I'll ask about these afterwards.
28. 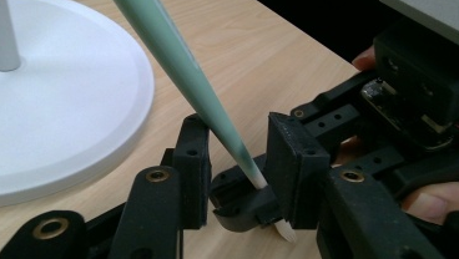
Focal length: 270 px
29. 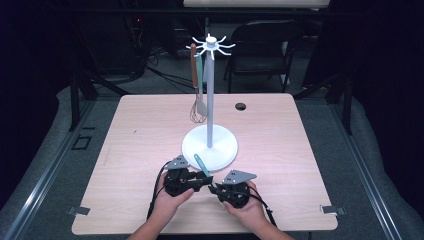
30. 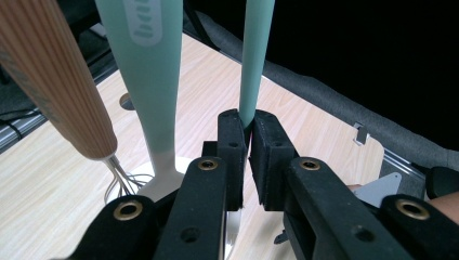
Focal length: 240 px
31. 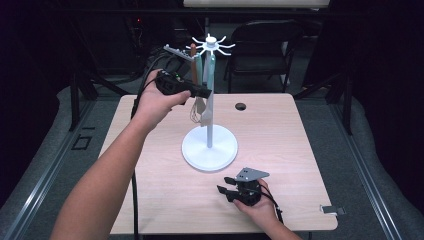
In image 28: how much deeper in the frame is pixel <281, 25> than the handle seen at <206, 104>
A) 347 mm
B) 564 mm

A) 347 mm

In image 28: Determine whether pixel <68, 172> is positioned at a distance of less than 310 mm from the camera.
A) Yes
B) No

A) Yes

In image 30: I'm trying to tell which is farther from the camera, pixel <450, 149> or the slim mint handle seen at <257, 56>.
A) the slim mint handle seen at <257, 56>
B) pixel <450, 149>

B) pixel <450, 149>

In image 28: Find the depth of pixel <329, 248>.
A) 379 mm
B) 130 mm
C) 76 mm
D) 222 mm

C) 76 mm

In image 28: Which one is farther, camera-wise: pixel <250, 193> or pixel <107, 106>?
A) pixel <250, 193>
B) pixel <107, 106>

B) pixel <107, 106>

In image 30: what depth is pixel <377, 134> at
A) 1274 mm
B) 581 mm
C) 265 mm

A) 1274 mm

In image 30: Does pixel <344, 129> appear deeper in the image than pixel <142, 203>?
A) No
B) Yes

B) Yes

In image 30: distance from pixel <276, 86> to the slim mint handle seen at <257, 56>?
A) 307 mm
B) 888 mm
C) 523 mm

C) 523 mm

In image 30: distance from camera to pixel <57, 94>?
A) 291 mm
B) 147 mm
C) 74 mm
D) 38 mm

C) 74 mm

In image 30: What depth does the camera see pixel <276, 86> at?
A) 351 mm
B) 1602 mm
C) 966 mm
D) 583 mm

D) 583 mm

